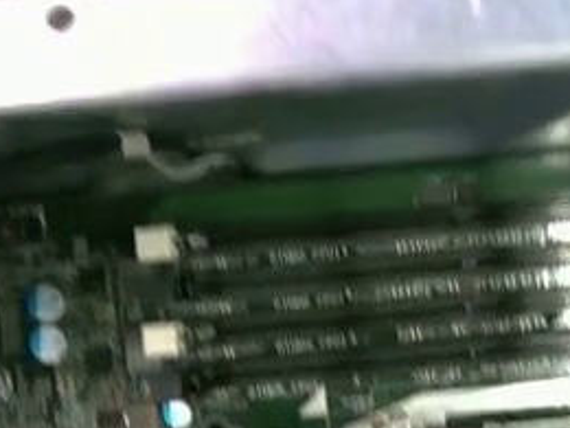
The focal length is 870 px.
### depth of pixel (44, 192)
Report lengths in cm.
about 19.9 cm

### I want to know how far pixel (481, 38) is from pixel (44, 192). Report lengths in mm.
about 160 mm

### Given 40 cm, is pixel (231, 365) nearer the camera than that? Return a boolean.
true

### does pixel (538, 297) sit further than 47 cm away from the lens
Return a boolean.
false

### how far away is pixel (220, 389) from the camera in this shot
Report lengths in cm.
about 19.8 cm

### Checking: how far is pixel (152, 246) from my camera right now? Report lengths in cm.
about 18.2 cm

